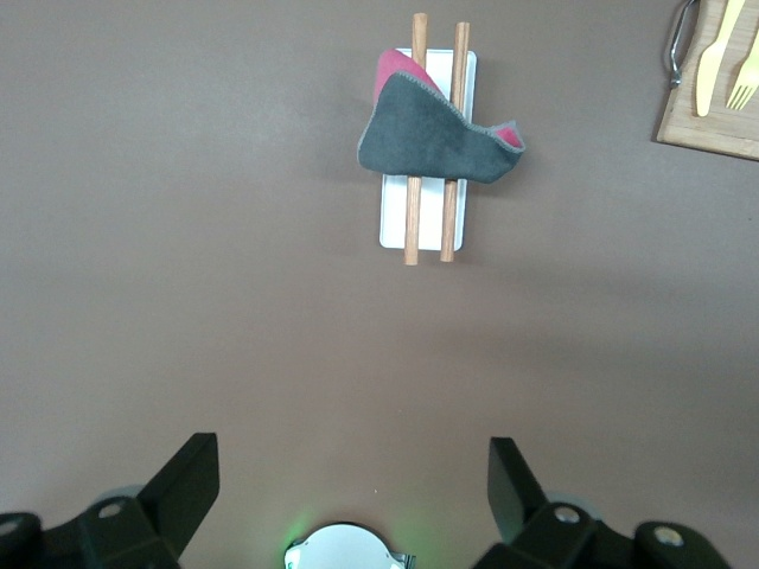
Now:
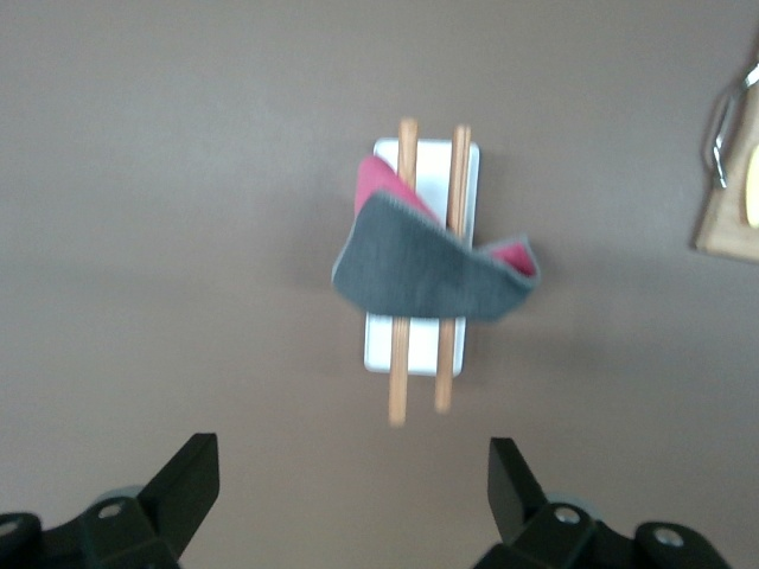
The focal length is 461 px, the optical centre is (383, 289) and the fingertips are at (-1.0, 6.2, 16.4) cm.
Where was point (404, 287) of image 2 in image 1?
[417, 148]
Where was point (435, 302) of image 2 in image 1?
[441, 162]
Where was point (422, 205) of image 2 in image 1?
[431, 81]
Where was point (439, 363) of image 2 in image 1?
[444, 223]
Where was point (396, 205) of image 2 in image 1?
[411, 79]
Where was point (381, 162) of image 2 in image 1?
[398, 52]
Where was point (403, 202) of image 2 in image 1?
[417, 77]
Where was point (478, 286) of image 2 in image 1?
[475, 151]
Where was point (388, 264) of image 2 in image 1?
[404, 130]
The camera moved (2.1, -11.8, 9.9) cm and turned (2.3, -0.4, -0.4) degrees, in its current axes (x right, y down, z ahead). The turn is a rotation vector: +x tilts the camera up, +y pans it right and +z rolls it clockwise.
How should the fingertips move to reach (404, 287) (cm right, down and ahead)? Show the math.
Same point in image 1: (417, 148)
Lens distortion: small
Corrected for the turn = (417, 148) rotated by (-2.3, 0.4, 0.4) degrees = (421, 168)
Shift in y = 168 - 287 = -119 px
Pixels from centre = 168 - 289 = -121 px
Depth = (focal length * move down - pixels from centre * move ahead) / shift = (461 * (-11.8) - (-121) * 9.9) / (-119) = (-5439.8 - (-1197.9)) / (-119) = -4241.9 / (-119) = 35.6 cm
Right of the camera = (x - centre x) * depth / focal length = (404 - 383) * 35.6 / 461 = 1.6 cm
Down from the camera = (y - centre y) * depth / focal length = (287 - 289) * 35.6 / 461 = -0.2 cm
Offset = (right, down, depth) - fingertips = (1.6, -0.2, 35.6) - (-1.0, 6.2, 16.4) = (2.6, -6.4, 19.2) cm
Would closing now pinch that exact spot? no
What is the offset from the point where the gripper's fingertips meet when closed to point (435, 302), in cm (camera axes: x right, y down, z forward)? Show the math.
Same point in image 1: (441, 162)
Lens distortion: small
Corrected for the turn = (441, 162) rotated by (-2.3, 0.4, 0.4) degrees = (444, 182)
Shift in y = 182 - 302 = -120 px
Pixels from centre = 182 - 289 = -107 px
Depth = (focal length * move down - pixels from centre * move ahead) / shift = (461 * (-11.8) - (-107) * 9.9) / (-120) = (-5439.8 - (-1059.3)) / (-120) = -4380.5 / (-120) = 36.5 cm
Right of the camera = (x - centre x) * depth / focal length = (435 - 383) * 36.5 / 461 = 4.1 cm
Down from the camera = (y - centre y) * depth / focal length = (302 - 289) * 36.5 / 461 = 1.0 cm
Offset = (right, down, depth) - fingertips = (4.1, 1.0, 36.5) - (-1.0, 6.2, 16.4) = (5.1, -5.2, 20.1) cm
Would closing now pinch that exact spot? no
